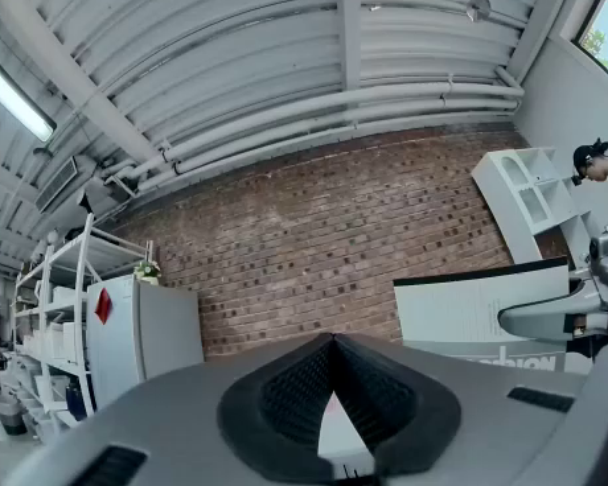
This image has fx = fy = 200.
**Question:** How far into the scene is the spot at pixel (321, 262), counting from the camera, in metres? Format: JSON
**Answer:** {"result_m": 1.32}

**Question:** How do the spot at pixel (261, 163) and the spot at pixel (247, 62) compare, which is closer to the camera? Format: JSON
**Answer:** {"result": "spot at pixel (247, 62)"}

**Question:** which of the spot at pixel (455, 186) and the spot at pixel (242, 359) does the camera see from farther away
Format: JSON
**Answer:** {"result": "spot at pixel (455, 186)"}

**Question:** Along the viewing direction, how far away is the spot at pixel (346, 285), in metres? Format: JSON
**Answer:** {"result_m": 1.24}

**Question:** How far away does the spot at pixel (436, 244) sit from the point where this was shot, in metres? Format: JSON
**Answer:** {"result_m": 1.18}

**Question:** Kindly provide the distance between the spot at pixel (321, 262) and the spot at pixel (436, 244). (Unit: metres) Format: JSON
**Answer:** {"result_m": 0.80}

